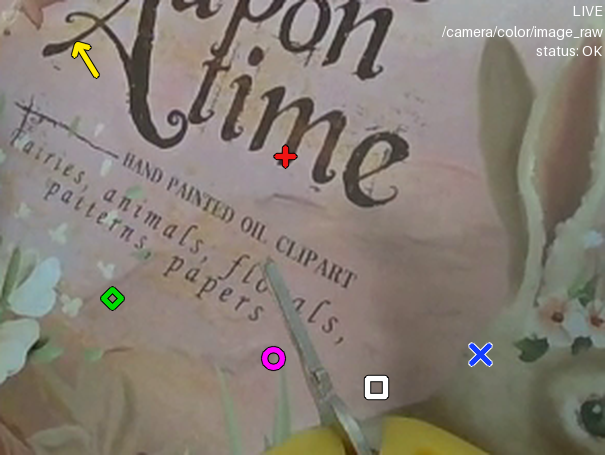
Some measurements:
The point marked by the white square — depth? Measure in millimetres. Roughly 116 millimetres.
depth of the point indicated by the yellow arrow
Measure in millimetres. About 152 millimetres from the camera.
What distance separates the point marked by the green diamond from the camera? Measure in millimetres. That's 142 millimetres.
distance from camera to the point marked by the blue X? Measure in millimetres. Somewhere near 109 millimetres.
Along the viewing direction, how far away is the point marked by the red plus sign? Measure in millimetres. It's 127 millimetres away.
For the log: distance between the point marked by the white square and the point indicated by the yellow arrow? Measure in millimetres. Straight line: 86 millimetres.
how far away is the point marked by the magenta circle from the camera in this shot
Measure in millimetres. I'd say 125 millimetres.
